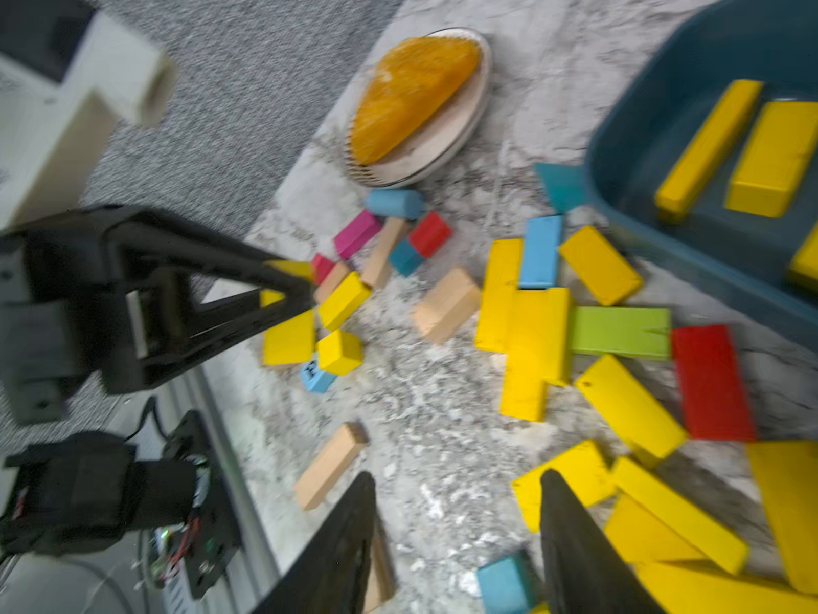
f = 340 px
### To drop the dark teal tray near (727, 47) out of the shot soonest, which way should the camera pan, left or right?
Left.

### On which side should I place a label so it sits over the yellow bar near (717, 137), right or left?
Right.

